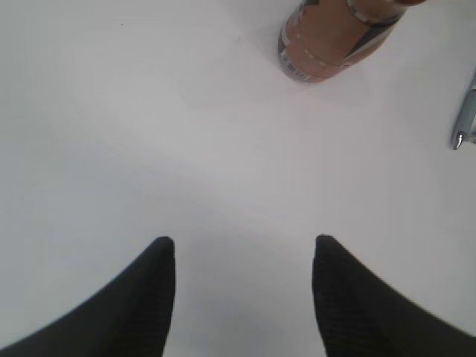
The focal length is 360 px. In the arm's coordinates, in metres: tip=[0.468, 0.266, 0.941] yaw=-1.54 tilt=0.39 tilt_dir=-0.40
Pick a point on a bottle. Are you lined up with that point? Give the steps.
Bottle: pixel (328, 35)
Spot straight below the gripper: (204, 204)
Gap right in the picture ≈ 0.065 m
Gap up in the picture ≈ 0.109 m
Picture right, in the arm's axes = (cos(yaw), sin(yaw)) = (cos(-1.54), sin(-1.54)) = (0.031, -1.000)
Picture up, in the arm's axes = (-sin(yaw), cos(yaw)) = (1.000, 0.031)
Move = gap right × picture right + gap up × picture up = 0.065 × (0.031, -1.000) + 0.109 × (1.000, 0.031) = (0.111, -0.062) m
New position = tip + move = (0.468, 0.266) + (0.111, -0.062) = (0.579, 0.204) m
Distance to move = √(0.111² + (-0.062)²) = 0.127 m
Lined up (within 0.02 m)? 0.127 ≥ 0.02, so no
